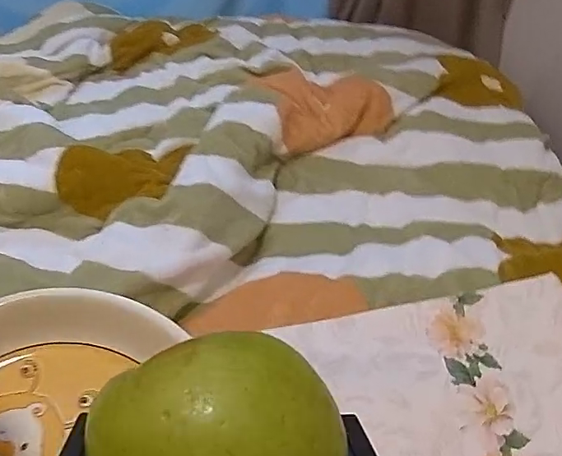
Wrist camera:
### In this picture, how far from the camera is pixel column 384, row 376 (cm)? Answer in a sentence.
From the lens, pixel column 384, row 376 is about 27.2 cm away.

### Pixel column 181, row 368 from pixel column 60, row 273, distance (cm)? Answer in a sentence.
The estimated distance from pixel column 60, row 273 to pixel column 181, row 368 is 51.6 cm.

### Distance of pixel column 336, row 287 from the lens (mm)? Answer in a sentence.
The distance from the camera to pixel column 336, row 287 is 500 mm.

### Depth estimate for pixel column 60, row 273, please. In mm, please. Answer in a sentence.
Pixel column 60, row 273 lies at roughly 543 mm from the camera.

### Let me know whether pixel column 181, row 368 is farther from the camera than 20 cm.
no

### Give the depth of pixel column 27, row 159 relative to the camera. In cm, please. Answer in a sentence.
Looking through the camera, pixel column 27, row 159 is about 64.4 cm away.

